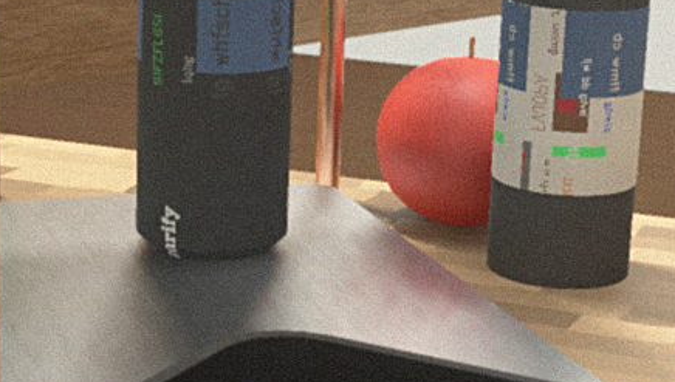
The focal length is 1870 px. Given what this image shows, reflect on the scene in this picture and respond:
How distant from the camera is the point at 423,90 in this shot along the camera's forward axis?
81.9 centimetres

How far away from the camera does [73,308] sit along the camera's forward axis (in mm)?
692

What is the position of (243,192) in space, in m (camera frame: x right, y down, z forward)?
(-0.037, 0.001, 0.744)

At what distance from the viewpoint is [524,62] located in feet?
2.455

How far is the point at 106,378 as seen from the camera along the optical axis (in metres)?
0.625

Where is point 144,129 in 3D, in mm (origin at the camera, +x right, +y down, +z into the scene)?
(-78, -25, 750)

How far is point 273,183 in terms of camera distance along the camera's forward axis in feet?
2.472

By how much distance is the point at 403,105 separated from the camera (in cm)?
82.3

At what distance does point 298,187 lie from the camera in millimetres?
868

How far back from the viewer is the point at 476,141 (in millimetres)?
805

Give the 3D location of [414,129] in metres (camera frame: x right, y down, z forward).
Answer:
(0.033, -0.027, 0.814)

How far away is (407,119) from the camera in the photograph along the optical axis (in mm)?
817
